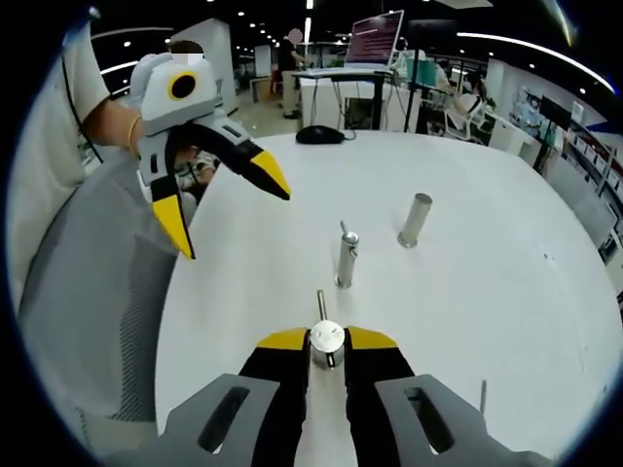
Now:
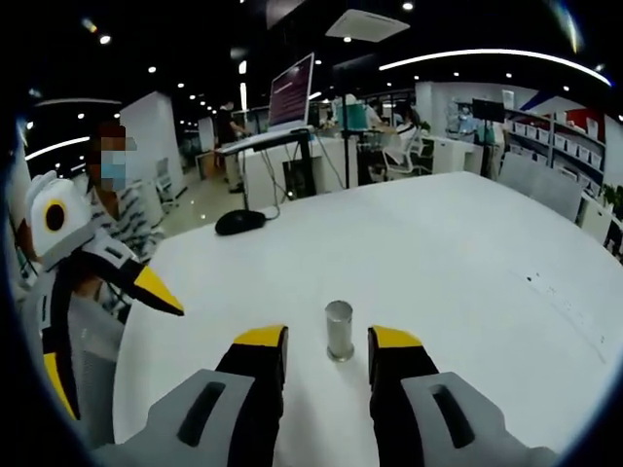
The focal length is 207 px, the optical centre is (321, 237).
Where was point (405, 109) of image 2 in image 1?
[475, 80]
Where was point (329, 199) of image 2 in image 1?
[400, 137]
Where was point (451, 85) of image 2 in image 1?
[524, 73]
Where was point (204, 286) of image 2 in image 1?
[289, 179]
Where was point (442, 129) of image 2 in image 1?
[506, 112]
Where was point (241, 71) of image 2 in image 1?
[309, 6]
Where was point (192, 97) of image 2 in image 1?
[252, 25]
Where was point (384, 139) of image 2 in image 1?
[449, 102]
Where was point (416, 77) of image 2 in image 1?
[490, 53]
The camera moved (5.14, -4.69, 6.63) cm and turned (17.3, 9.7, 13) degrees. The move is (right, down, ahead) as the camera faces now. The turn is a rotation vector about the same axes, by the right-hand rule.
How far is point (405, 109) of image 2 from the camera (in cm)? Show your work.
In image 1: (475, 80)
Lens distortion: too large to triangulate
Estimated depth ~ 187.5 cm
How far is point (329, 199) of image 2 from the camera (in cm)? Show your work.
In image 1: (400, 137)
Lens distortion: too large to triangulate
Estimated depth ~ 49.8 cm
